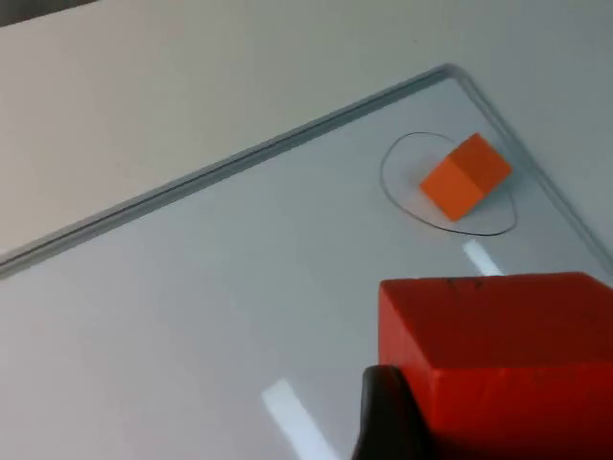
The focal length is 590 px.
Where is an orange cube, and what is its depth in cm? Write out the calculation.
Position in the image: (471, 172)
Edges: (436, 204), (494, 149)
Size in the image = √((494 − 436)² + (204 − 149)²) = 80 px
True size ≈ 7.1 cm
Distance = focal length × true size ÷ size in the image = 590 × 7.1 ÷ 80 = 52.4 cm
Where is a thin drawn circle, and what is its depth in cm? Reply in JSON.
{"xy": [388, 194], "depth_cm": 55.2}
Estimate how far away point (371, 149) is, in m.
0.57
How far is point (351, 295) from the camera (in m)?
0.49
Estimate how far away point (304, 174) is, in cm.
53.3
